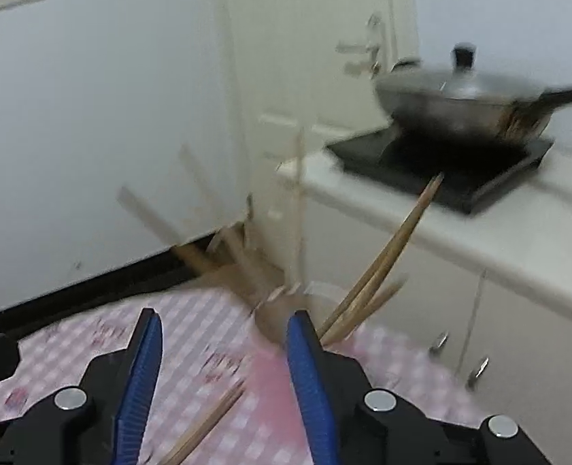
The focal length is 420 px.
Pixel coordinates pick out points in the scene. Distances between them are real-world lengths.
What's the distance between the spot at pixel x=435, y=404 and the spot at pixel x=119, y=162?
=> approximately 152.9 cm
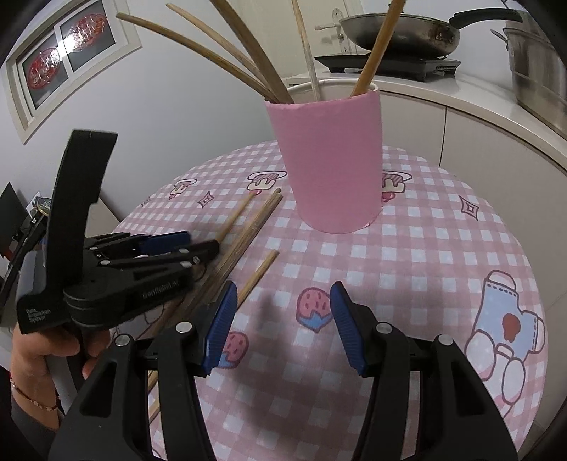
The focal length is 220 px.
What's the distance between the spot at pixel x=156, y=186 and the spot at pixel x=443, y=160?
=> approximately 160.2 cm
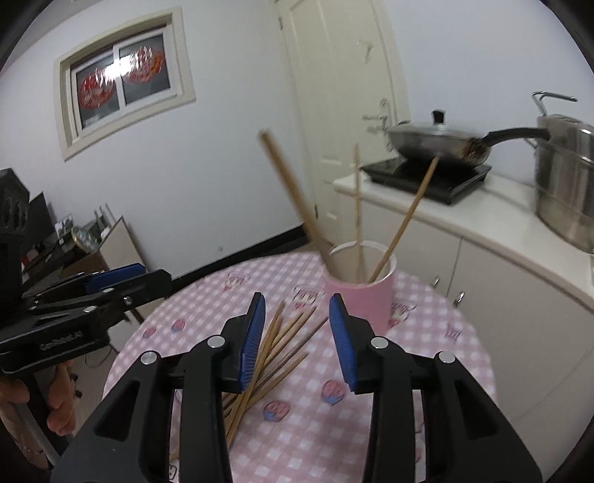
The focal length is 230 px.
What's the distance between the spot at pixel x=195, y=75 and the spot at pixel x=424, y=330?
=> approximately 171.2 cm
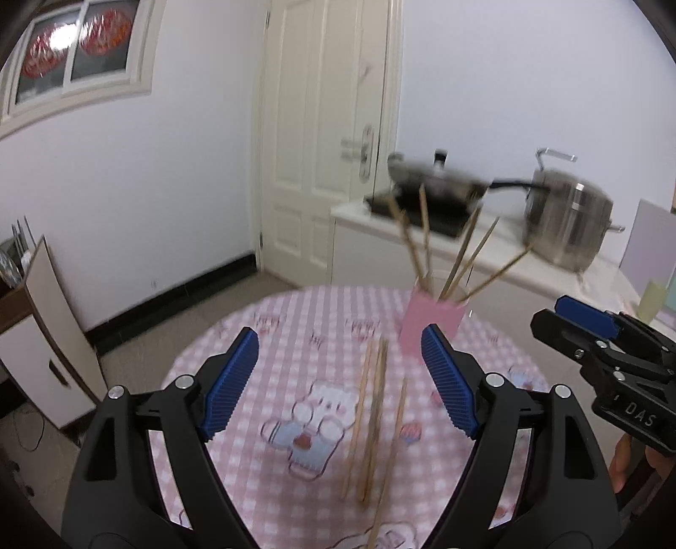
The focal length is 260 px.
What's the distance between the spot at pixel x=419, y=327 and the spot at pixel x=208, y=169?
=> approximately 149.9 cm
